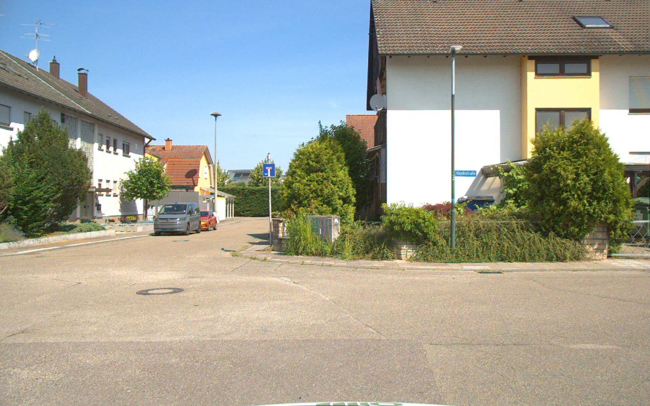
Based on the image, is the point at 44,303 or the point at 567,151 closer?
the point at 44,303

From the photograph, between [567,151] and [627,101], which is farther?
[627,101]

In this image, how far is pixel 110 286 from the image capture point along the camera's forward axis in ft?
33.2

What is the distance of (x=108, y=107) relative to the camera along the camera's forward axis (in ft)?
146

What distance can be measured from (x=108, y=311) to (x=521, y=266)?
930 centimetres

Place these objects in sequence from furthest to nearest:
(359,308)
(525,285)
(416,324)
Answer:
(525,285), (359,308), (416,324)

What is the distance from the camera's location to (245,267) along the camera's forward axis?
13198mm

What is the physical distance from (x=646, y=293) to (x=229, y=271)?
8273mm

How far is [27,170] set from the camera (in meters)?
22.2

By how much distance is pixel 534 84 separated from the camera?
2028 centimetres

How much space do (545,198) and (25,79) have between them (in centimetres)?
2688

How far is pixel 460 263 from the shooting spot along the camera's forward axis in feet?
43.8

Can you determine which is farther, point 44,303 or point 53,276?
point 53,276

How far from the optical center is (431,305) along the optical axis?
806 centimetres

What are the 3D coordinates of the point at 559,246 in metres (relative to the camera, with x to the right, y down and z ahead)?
(5.79, 1.13, 13.84)

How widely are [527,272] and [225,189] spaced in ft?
230

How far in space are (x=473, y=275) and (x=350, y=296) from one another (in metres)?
3.55

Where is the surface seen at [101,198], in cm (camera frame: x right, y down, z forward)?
(-1494, -7, 3564)

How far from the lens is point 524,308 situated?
25.5ft

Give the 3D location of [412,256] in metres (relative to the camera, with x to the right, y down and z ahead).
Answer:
(2.11, 1.40, 14.10)

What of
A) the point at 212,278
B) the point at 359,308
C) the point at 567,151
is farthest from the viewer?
the point at 567,151

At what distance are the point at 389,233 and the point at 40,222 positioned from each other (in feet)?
52.6

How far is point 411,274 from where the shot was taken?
11598 mm
